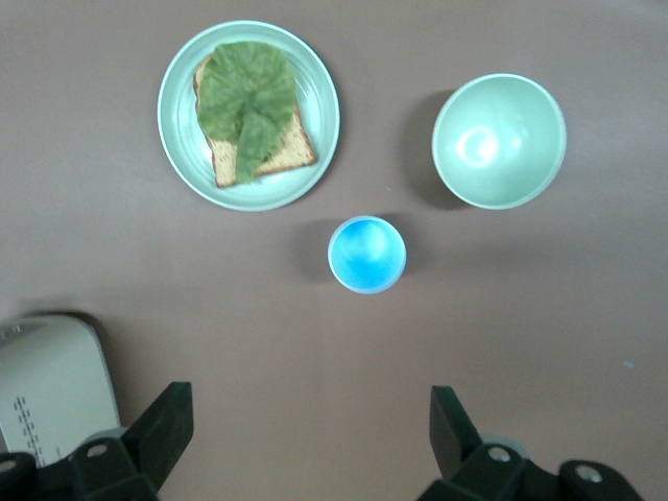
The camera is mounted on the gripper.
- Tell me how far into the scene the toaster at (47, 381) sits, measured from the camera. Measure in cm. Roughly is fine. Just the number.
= 41
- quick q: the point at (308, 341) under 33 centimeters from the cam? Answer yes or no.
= no
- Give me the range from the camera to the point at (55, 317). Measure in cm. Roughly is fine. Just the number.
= 48
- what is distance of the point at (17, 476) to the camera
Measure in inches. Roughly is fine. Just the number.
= 4
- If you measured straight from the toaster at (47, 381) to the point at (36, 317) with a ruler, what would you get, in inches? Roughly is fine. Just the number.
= 5
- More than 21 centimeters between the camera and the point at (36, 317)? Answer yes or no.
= yes
